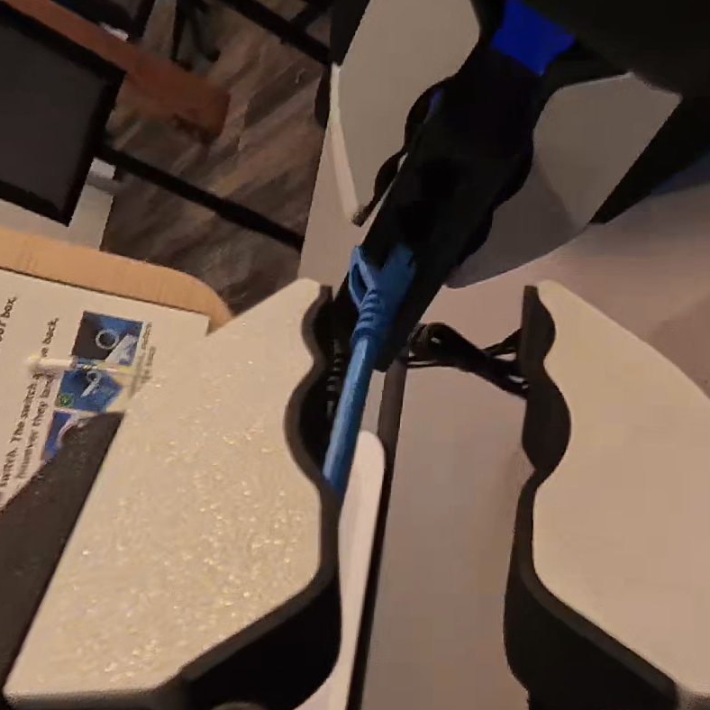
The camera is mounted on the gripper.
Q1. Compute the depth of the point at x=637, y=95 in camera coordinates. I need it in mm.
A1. Depth: 152 millimeters.

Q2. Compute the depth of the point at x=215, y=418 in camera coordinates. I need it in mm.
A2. Depth: 95 millimeters.

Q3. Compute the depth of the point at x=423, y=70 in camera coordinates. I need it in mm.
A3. Depth: 169 millimeters.

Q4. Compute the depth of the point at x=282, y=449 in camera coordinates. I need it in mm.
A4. Depth: 90 millimeters.

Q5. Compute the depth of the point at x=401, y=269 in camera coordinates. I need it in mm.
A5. Depth: 183 millimeters.

